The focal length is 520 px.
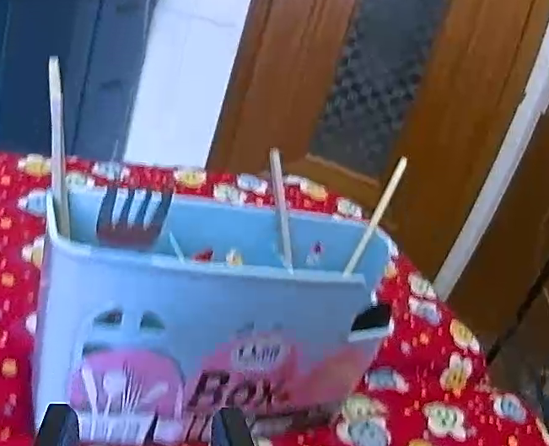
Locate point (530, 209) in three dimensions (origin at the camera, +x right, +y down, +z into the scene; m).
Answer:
(0.714, -0.055, 1.317)

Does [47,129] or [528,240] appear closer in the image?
[47,129]

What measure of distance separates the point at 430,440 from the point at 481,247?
4.394 feet

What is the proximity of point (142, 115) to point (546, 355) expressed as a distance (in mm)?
1415

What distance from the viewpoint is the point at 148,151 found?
174.5cm

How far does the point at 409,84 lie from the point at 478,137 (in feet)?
0.880

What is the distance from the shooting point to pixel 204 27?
5.106ft

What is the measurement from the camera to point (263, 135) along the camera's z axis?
1.645m

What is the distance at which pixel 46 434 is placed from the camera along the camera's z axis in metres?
0.094

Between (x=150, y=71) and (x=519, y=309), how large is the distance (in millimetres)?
1352

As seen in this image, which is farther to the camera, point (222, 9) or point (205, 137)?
point (205, 137)

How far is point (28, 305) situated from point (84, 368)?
115 millimetres

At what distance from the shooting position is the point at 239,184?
56.6 centimetres

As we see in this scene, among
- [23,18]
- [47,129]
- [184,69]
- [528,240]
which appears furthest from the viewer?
[184,69]

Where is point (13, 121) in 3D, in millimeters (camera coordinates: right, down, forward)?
(-545, -232, 1006)

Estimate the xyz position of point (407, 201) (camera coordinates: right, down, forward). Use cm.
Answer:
(43.8, -7.5, 166.8)

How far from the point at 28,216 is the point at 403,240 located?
147.6 centimetres

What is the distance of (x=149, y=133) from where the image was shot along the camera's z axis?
1724mm

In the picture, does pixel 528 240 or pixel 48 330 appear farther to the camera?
pixel 528 240

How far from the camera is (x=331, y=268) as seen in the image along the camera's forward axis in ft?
1.051

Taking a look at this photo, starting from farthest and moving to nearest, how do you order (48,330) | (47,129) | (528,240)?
(528,240) > (47,129) > (48,330)

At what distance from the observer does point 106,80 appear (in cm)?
139.3

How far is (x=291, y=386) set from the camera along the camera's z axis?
0.876 feet
